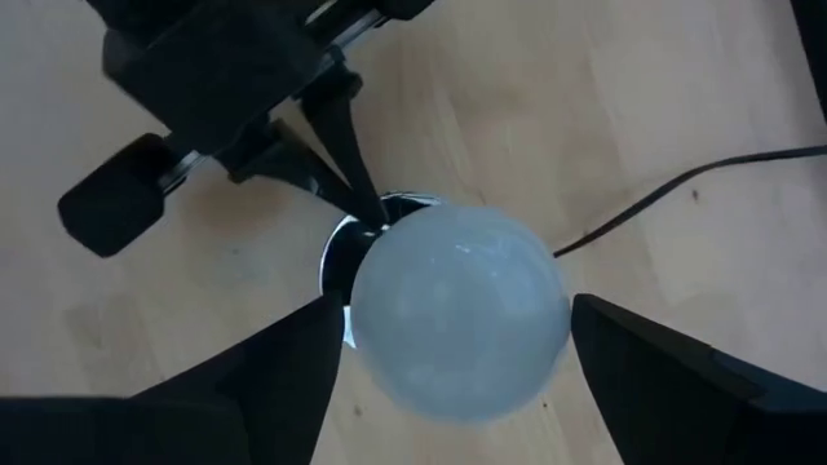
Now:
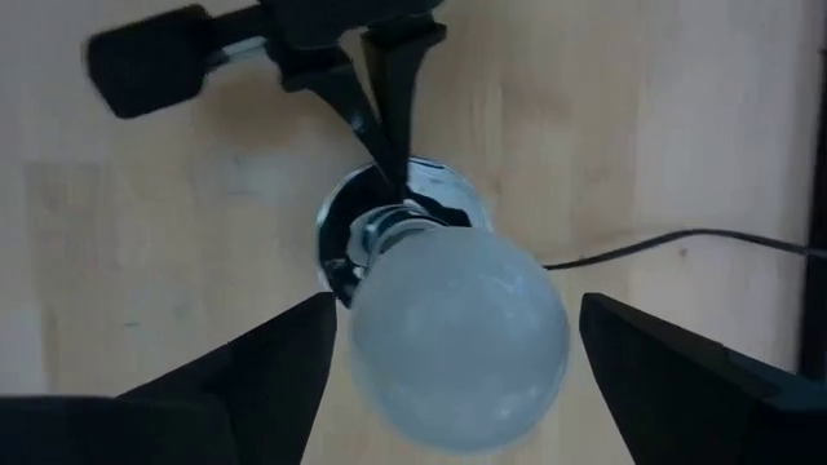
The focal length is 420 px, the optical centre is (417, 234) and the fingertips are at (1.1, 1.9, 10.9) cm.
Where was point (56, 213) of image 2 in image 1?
[101, 347]
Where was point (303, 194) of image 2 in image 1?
[301, 259]
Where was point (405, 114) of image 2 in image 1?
[358, 162]
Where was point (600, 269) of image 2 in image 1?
[610, 237]
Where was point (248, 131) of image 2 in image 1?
[235, 221]
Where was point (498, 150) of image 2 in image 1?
[466, 161]
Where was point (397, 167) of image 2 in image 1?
[372, 211]
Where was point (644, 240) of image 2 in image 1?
[648, 195]
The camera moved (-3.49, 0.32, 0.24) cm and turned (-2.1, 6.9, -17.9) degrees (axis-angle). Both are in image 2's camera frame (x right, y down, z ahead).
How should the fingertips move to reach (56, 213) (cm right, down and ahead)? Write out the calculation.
In image 1: (101, 347)
Lens distortion: small
Without the rotation = (101, 347) rotated by (2.1, -6.9, 17.9) degrees = (-4, 221)
Shift in x = -4 − 56 = -60 px
Pixels from centre = -4 − 417 = -421 px
Depth = (focal length × move right − pixels from centre × move ahead) ÷ shift = (420 × (-3.49) − (-421) × 0.24) ÷ (-60) = (-1465.8 − (-101.04)) ÷ (-60) = -1364.76 ÷ (-60) = 22.7 cm
Right of the camera ≈ -19.8 cm
Down from the camera ≈ -1.2 cm
From the fingertips = (right, down, depth) − fingertips = (-19.8, -1.2, 22.7) − (1.1, 1.9, 10.9) = (-20.9, -3.1, 11.8) cm
Between the fingers? no
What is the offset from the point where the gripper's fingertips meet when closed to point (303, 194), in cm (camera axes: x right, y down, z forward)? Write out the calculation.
In image 1: (301, 259)
Lens distortion: small
Without the rotation = (301, 259) rotated by (2.1, -6.9, 17.9) degrees = (245, 198)
Shift in x = 245 − 303 = -58 px
Pixels from centre = 245 − 417 = -172 px
Depth = (focal length × move right − pixels from centre × move ahead) ÷ shift = (420 × (-3.49) − (-172) × 0.24) ÷ (-58) = (-1465.8 − (-41.28)) ÷ (-58) = -1424.52 ÷ (-58) = 24.6 cm
Right of the camera = (x − centre x) × depth ÷ focal length = (303 − 417) × 24.6 ÷ 420 = -6.7 cm
Down from the camera = (y − centre y) × depth ÷ focal length = (194 − 234) × 24.6 ÷ 420 = -2.3 cm
From the fingertips = (right, down, depth) − fingertips = (-6.7, -2.3, 24.6) − (1.1, 1.9, 10.9) = (-7.8, -4.2, 13.7) cm
Between the fingers? no
